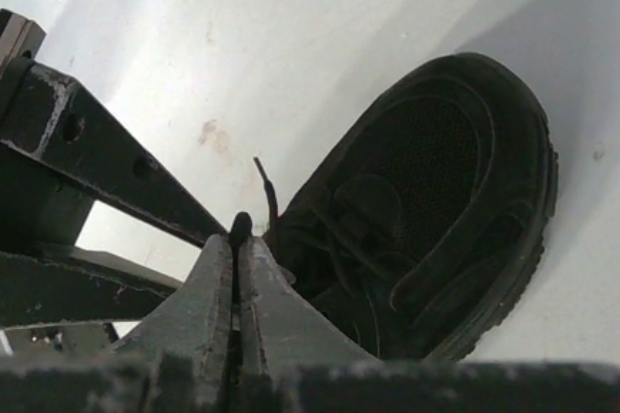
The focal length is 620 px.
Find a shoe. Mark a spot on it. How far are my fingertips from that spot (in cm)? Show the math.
Where the fingertips would meet: pixel (236, 247), depth ≈ 14.9 cm
Shoe: pixel (404, 237), depth ≈ 24.5 cm
Forward = object depth − fingertip depth = 24.5 − 14.9 = 9.6 cm
Right of the fingertips ≈ 6.7 cm
Down from the fingertips ≈ 0.8 cm
Total distance = √(forward² + right² + down²) = √(9.6² + 6.7² + 0.8²) = 11.7 cm
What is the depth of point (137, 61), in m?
0.44
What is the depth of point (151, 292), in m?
0.19
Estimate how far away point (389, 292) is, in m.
0.25
